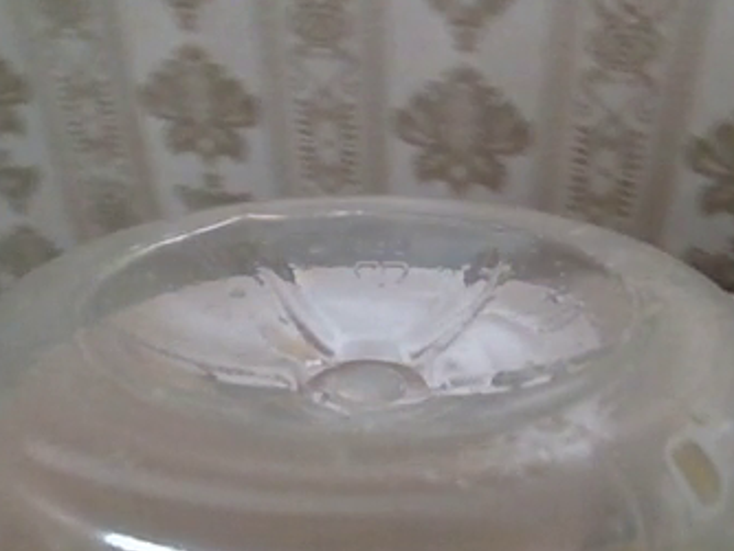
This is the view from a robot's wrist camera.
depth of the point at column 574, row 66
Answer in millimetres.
Maybe 392mm.

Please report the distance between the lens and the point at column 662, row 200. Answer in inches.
16.6in from the camera.

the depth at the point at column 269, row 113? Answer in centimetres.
45.1cm or so.

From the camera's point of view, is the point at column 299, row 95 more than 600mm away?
No.

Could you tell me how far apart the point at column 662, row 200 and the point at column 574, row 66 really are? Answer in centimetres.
Looks like 8.3cm.

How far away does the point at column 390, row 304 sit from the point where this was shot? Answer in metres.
Estimated at 0.106m.

